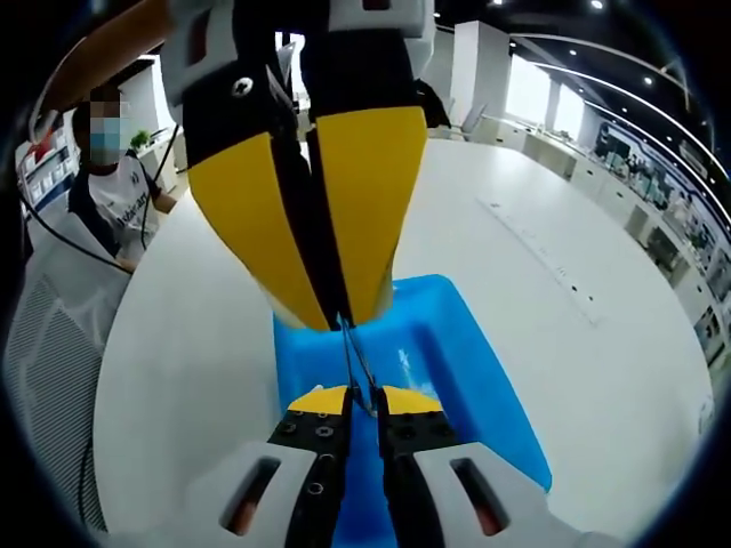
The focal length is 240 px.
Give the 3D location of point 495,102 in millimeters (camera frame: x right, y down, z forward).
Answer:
(2197, -3068, 2901)

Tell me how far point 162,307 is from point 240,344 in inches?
4.97

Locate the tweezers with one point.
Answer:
(355, 360)

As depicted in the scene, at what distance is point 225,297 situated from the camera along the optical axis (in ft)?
0.706

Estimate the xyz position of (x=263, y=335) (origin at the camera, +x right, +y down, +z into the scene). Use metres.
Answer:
(-0.089, 0.047, 0.189)

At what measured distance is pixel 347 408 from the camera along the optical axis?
8.5 centimetres

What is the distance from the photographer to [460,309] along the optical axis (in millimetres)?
150

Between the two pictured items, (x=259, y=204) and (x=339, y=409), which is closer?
(x=259, y=204)

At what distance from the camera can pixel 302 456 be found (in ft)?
0.178

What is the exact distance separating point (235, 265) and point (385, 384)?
0.679 feet

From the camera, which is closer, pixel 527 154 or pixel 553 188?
pixel 553 188

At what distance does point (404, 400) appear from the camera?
0.290ft

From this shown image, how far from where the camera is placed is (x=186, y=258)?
256 millimetres

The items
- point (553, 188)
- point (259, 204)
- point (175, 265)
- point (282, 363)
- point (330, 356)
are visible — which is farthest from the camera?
point (553, 188)

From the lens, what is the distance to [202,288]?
22.2 cm

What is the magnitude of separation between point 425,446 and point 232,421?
146mm

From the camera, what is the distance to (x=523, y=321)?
0.202m

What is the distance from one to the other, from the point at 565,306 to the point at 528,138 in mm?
2983
